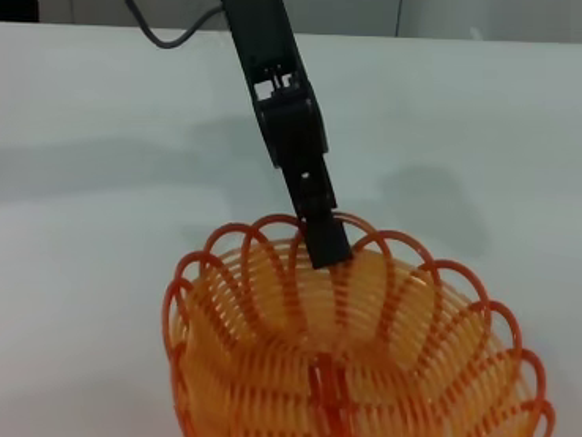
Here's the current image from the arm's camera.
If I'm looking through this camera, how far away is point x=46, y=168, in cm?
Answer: approximately 54.9 centimeters
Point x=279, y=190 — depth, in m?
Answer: approximately 0.553 meters
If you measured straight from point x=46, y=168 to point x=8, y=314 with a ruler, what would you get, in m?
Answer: approximately 0.129 meters
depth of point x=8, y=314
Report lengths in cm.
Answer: approximately 44.2 centimeters
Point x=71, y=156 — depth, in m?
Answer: approximately 0.562 meters
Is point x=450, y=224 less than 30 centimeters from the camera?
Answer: no
